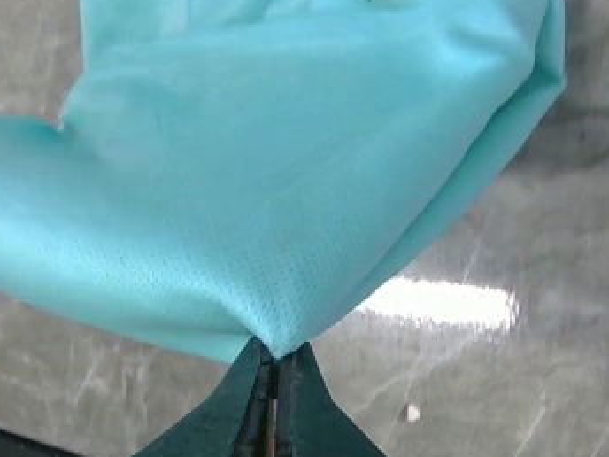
Question: From the camera's point of view, is the surface at x=478, y=114 or the surface at x=61, y=243 farther away?
Answer: The surface at x=478, y=114

Question: Camera distance of the surface at x=114, y=238?
Answer: 6.2 in

Question: How much distance lies between the surface at x=478, y=114 and the surface at x=98, y=438, point to point?
Answer: 11.7 in

